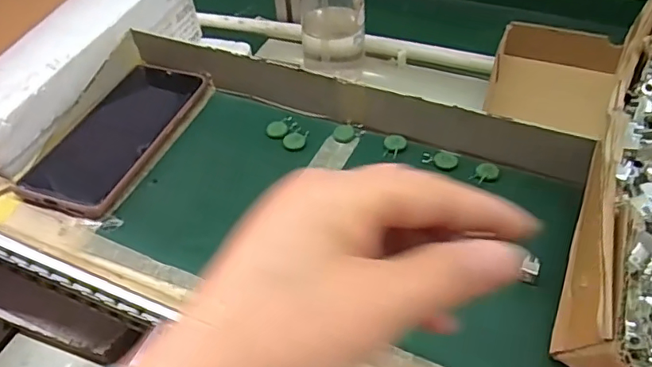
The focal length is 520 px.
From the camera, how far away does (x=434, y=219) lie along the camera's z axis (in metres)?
0.183

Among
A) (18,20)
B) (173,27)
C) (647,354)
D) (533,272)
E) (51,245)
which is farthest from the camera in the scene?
(173,27)

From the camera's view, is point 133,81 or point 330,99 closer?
point 330,99

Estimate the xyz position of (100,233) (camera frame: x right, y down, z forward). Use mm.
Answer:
(-156, 34, 360)

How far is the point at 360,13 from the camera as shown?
23.09 inches

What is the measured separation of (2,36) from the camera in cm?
45.3

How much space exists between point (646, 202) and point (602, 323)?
86mm

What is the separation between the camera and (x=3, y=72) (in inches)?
17.46

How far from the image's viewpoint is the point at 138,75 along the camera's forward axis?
49.9cm

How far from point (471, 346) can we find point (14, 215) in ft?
1.082

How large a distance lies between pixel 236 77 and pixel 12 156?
0.629 ft

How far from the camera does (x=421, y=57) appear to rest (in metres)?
0.649

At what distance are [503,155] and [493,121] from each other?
0.028m

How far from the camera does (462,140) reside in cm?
39.9

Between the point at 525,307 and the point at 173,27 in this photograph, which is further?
the point at 173,27

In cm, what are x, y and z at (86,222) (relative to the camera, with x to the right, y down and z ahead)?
(-16.8, 2.8, 36.6)

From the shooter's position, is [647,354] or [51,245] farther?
[51,245]

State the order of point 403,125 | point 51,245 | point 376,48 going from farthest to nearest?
point 376,48
point 403,125
point 51,245

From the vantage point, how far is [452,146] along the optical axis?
0.407 metres

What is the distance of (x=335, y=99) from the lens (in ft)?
1.373

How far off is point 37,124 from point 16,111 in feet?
0.073

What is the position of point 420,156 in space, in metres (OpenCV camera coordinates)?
(0.073, -0.021, 0.403)

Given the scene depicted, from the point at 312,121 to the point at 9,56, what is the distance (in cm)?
27.6
